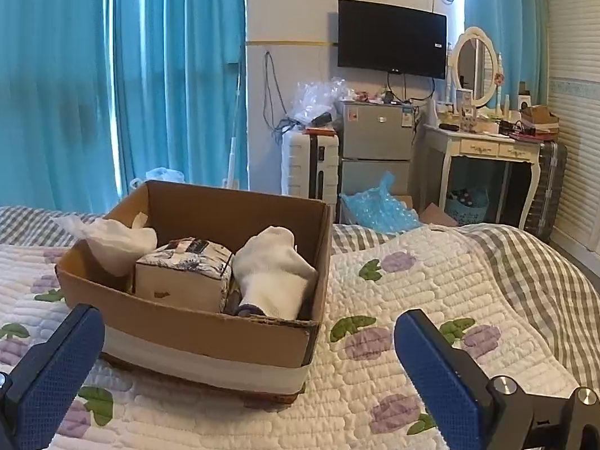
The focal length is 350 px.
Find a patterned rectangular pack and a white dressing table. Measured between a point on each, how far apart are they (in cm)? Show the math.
Patterned rectangular pack: at (184, 271), depth ≈ 29.2 cm
White dressing table: at (489, 154), depth ≈ 162.6 cm
Offset in the image plane ≈ 145.1 cm
Depth offset = 162.6 − 29.2 = 133.4 cm
Straight-line distance = √(offset in the image plane² + depth offset²) = √(145.1² + 133.4²) = 197.1 cm
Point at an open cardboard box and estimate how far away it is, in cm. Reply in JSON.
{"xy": [194, 329], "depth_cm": 23.6}
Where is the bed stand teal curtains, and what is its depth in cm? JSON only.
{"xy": [27, 53], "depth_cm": 125.2}
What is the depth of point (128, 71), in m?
2.090
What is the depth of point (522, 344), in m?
0.236
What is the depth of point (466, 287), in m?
0.328
